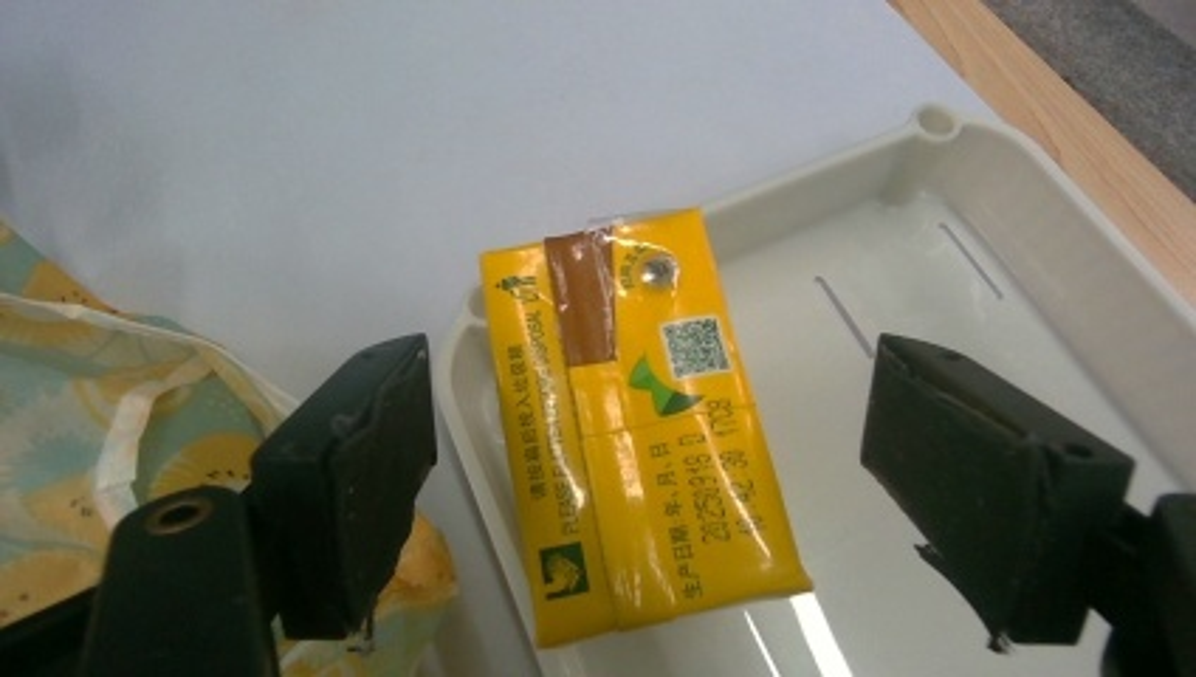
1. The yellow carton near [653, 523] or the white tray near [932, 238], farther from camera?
white tray
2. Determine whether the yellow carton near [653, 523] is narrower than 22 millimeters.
No
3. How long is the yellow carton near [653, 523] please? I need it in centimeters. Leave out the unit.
6.0
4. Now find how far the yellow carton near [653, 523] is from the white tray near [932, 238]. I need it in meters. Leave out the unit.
0.193
